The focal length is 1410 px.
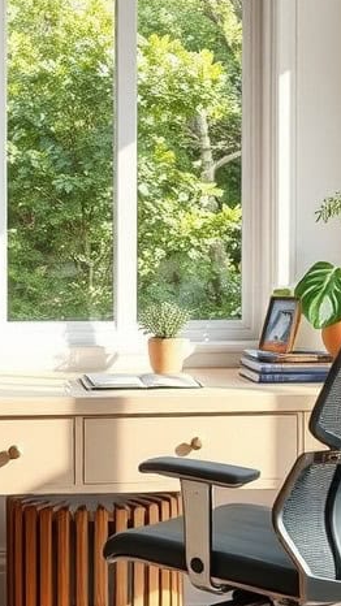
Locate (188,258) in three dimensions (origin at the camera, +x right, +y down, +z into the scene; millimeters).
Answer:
(54, -138, 4318)

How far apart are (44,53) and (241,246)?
0.84 metres

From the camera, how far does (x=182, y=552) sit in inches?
115

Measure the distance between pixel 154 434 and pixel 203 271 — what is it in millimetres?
953

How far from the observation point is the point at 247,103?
432 cm

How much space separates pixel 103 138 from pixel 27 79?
11.3 inches

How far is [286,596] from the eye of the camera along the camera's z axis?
279cm

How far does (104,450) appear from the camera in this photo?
3.47 meters

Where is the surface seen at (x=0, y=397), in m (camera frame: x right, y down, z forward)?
(-0.41, 0.23, 3.45)

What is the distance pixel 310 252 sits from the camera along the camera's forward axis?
13.9ft

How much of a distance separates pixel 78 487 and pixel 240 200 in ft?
4.06

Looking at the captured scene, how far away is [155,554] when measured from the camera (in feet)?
9.76

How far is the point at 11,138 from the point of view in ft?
13.8

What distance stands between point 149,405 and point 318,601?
857 mm

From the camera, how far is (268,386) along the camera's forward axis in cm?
364

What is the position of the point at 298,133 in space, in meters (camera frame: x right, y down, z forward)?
(0.39, -0.51, 4.22)

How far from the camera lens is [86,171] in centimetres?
427

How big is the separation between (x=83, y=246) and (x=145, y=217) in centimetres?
21
